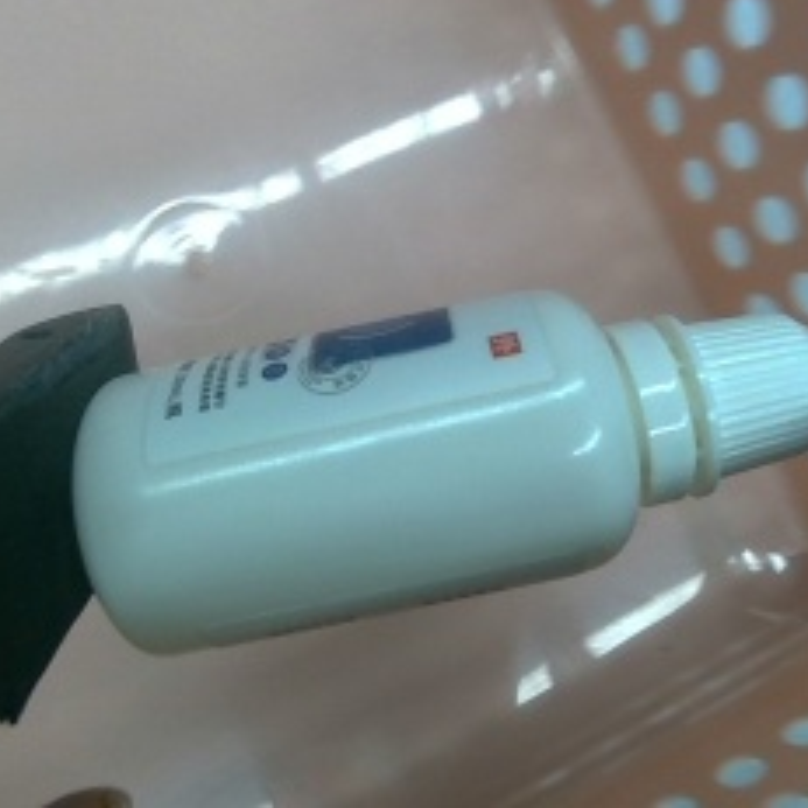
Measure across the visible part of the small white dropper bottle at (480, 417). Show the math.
Actual size ~ 3.0 cm
Edge pixels: (457, 304), (515, 585)
Size in pixels = sqrt((515 - 457)**2 + (585 - 304)**2) = 287 px
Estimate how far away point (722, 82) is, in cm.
13.3
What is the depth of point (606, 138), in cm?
17.1
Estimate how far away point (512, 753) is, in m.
0.156
